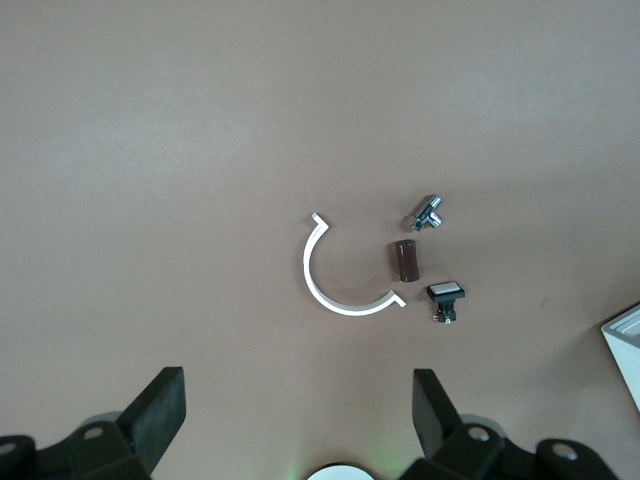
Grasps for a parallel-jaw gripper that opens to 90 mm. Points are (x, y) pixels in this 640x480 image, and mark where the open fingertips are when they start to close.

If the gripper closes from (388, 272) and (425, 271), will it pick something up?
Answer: Yes

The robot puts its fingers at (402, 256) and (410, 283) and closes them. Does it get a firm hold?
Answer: No

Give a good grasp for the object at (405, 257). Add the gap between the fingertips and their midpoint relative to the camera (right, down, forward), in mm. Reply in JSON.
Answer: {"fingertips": [[390, 262], [419, 256]], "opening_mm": 47, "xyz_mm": [128, 24, 603]}

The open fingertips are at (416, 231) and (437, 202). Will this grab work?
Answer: No

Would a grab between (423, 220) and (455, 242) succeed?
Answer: No

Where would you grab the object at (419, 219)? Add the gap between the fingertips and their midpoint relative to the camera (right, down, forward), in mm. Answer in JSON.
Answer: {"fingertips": [[415, 203], [440, 228]], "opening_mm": 58, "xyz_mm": [160, -43, 593]}

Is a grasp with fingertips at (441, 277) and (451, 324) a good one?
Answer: Yes

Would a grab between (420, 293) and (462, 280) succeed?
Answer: Yes

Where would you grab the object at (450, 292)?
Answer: [[425, 306], [469, 290]]

